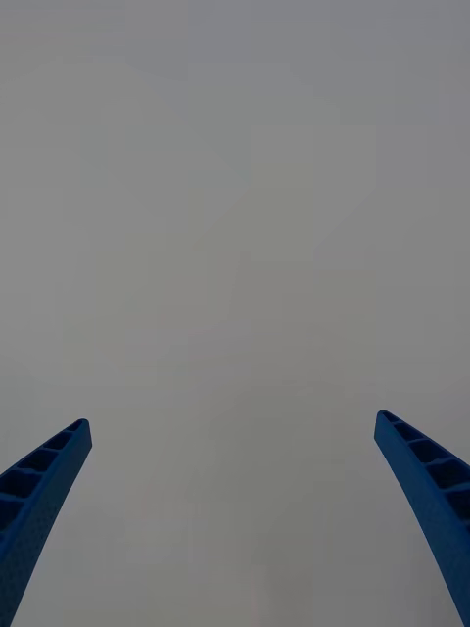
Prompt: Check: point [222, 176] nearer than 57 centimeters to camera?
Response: yes

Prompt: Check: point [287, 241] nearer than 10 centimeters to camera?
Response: no

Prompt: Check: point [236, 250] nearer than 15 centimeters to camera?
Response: no

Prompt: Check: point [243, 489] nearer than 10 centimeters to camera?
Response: no

